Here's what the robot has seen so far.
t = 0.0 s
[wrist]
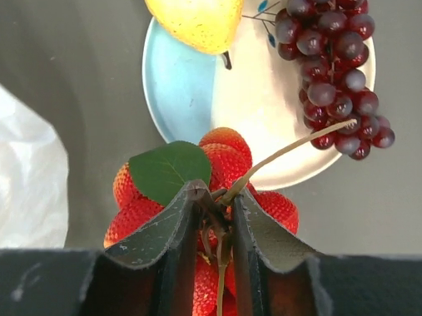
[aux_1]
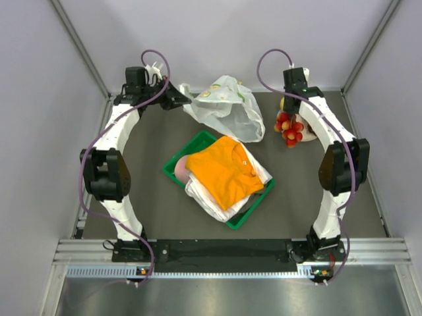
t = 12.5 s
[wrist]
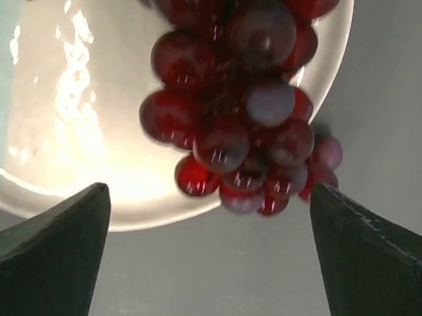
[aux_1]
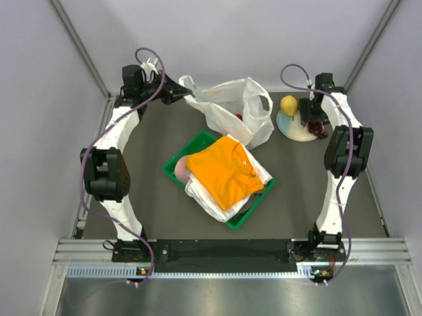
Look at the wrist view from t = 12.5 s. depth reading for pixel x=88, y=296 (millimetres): 127
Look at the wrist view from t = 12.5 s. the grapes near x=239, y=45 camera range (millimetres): 113
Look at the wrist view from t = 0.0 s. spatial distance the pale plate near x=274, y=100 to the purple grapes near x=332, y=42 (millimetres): 73
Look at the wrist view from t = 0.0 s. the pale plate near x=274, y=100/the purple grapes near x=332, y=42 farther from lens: pale plate
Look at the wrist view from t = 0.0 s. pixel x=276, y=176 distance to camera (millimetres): 300
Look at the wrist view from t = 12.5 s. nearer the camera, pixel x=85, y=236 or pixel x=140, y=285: pixel x=85, y=236
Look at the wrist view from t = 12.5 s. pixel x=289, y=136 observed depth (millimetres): 147
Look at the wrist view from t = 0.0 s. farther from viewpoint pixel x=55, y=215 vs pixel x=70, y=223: pixel x=70, y=223
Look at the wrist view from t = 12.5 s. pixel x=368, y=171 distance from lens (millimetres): 228
